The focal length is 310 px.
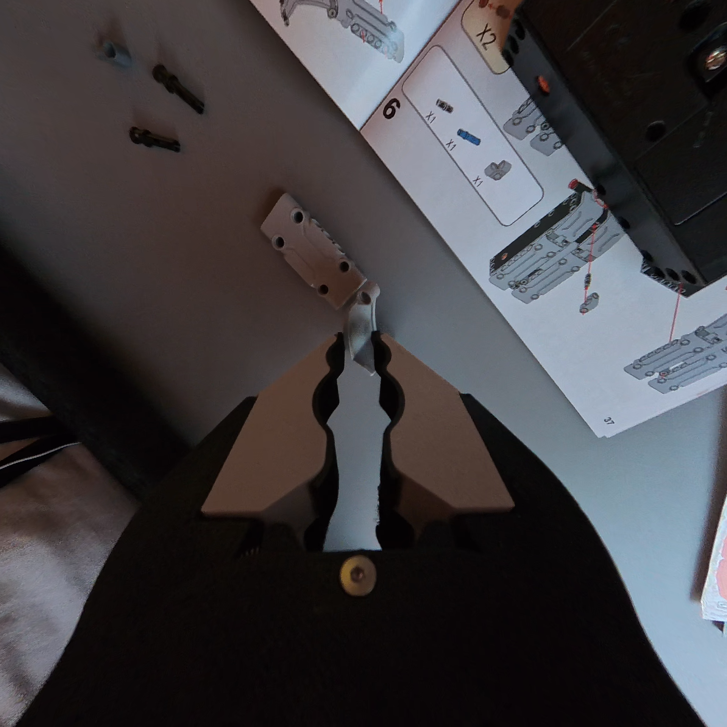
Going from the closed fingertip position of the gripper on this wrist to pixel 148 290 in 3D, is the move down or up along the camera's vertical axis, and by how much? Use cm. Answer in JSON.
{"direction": "up", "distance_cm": 3.4}

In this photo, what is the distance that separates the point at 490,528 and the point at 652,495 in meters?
0.158

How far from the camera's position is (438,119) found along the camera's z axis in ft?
0.398

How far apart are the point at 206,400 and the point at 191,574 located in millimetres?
182

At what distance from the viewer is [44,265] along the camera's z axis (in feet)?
0.694

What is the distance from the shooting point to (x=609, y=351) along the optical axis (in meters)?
0.137

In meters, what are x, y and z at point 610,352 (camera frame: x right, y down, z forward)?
(0.111, -0.005, 0.137)

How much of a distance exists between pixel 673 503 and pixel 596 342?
96 mm

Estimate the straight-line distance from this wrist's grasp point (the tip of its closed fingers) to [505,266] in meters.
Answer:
0.074

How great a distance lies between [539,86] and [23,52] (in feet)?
0.841

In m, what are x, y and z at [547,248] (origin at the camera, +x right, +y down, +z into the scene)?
(0.078, -0.048, 0.129)

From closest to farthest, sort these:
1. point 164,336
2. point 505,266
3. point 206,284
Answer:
point 505,266 < point 206,284 < point 164,336

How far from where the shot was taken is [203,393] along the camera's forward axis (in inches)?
8.46

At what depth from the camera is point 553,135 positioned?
0.377 feet

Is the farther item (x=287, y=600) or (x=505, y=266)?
(x=505, y=266)

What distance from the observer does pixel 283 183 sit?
0.150 meters

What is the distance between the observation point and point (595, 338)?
0.448ft

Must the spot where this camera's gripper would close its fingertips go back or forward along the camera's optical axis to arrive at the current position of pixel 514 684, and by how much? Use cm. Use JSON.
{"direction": "back", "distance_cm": 11.4}

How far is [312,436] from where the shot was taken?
0.081 m

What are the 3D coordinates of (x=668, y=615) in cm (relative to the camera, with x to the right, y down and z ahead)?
(17.6, 14.5, 17.6)

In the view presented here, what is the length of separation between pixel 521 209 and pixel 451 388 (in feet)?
0.279

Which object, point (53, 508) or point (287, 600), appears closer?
point (287, 600)

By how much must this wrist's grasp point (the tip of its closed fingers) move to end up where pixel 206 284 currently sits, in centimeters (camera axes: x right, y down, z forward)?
(-9.3, -3.4, 2.9)

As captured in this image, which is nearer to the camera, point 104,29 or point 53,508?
point 104,29

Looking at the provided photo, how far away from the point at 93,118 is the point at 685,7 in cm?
24.8

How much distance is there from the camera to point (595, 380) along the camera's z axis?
143mm

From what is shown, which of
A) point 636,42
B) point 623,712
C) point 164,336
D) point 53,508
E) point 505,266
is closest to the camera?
point 623,712
